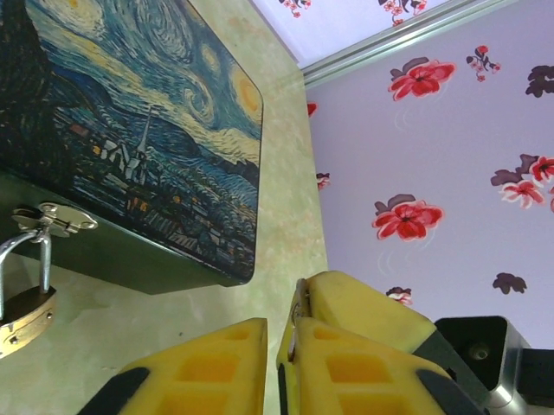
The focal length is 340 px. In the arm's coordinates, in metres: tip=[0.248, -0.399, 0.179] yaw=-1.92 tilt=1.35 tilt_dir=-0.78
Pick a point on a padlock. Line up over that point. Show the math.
Padlock: pixel (24, 318)
Where the gripper would land: (99, 336)
Error right in the picture ≈ 0.000 m
Error up in the picture ≈ 0.013 m
Picture right, in the arm's axes = (cos(yaw), sin(yaw)) = (cos(-1.92), sin(-1.92)) = (-0.342, -0.940)
Picture up, in the arm's axes = (-sin(yaw), cos(yaw)) = (0.940, -0.342)
Move = error right · picture right + error up · picture up = 0.000 · (-0.342, -0.940) + 0.013 · (0.940, -0.342) = (0.012, -0.004) m
Goal = tip + move = (0.248, -0.399) + (0.012, -0.004) = (0.260, -0.403) m
Length of the move = √(0.012² + (-0.004)²) = 0.013 m
Lined up before the move (within 0.02 m)? 0.013 < 0.02, so yes
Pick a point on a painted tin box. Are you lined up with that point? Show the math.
Painted tin box: pixel (130, 130)
Where the gripper would land: (99, 336)
Error right in the picture ≈ -0.017 m (measured in the arm's xy plane; from this camera angle, the point appears right of the landing spot)
Error up in the picture ≈ 0.092 m
Picture right, in the arm's axes = (cos(yaw), sin(yaw)) = (cos(-1.92), sin(-1.92)) = (-0.342, -0.940)
Picture up, in the arm's axes = (-sin(yaw), cos(yaw)) = (0.940, -0.342)
Move = error right · picture right + error up · picture up = -0.017 · (-0.342, -0.940) + 0.092 · (0.940, -0.342) = (0.092, -0.015) m
Goal = tip + move = (0.248, -0.399) + (0.092, -0.015) = (0.340, -0.414) m
Length of the move = √(0.092² + (-0.015)²) = 0.093 m
Lined up (within 0.02 m)? 0.093 ≥ 0.02, so no
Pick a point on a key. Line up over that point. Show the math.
Key: pixel (299, 307)
Where the gripper would land: (99, 336)
Error right in the picture ≈ 0.022 m
Error up in the picture ≈ 0.008 m
Picture right, in the arm's axes = (cos(yaw), sin(yaw)) = (cos(-1.92), sin(-1.92)) = (-0.342, -0.940)
Picture up, in the arm's axes = (-sin(yaw), cos(yaw)) = (0.940, -0.342)
Move = error right · picture right + error up · picture up = 0.022 · (-0.342, -0.940) + 0.008 · (0.940, -0.342) = (0.000, -0.023) m
Goal = tip + move = (0.248, -0.399) + (0.000, -0.023) = (0.248, -0.422) m
Length of the move = √(0.000² + (-0.023)²) = 0.023 m
Lined up before the move (within 0.02 m)? 0.023 ≥ 0.02, so no
